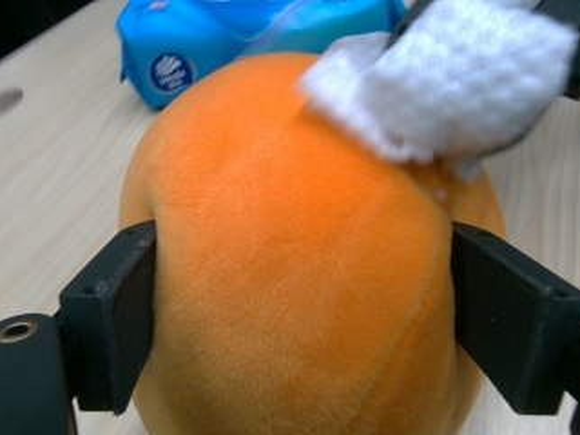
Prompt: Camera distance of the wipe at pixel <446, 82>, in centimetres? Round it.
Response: About 7 centimetres.

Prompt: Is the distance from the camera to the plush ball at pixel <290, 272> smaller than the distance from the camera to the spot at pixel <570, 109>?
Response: Yes.

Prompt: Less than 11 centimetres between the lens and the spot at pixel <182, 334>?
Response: Yes.

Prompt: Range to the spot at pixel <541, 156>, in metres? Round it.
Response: About 0.22 metres.

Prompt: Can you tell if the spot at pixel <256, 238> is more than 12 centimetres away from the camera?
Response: No.

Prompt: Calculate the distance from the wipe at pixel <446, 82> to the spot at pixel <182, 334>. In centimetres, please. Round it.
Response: About 7 centimetres.

